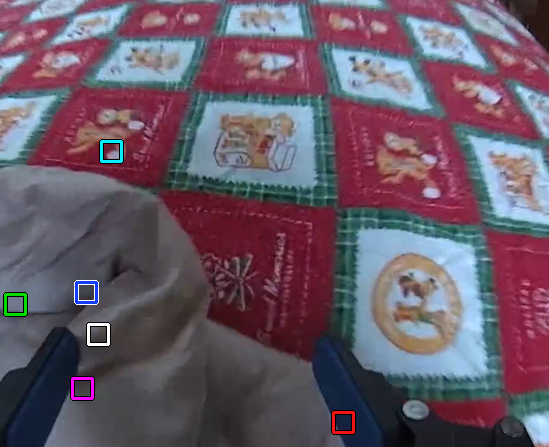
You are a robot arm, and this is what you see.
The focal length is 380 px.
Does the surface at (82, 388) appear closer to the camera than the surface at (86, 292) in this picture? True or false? true
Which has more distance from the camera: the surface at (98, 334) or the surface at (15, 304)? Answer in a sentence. Of the surface at (15, 304) and the surface at (98, 334), the camera is farther from the surface at (15, 304).
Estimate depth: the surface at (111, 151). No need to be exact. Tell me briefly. The surface at (111, 151) is at a depth of 21 centimetres.
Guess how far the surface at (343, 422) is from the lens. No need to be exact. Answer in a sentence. In camera coordinates, the surface at (343, 422) has a depth of 8 centimetres.
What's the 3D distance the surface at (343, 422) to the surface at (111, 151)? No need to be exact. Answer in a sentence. distance from the surface at (343, 422) to the surface at (111, 151) is roughly 20 centimetres
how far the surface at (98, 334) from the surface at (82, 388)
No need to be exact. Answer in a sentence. Measured in 3D, the distance from the surface at (98, 334) to the surface at (82, 388) is 2 centimetres.
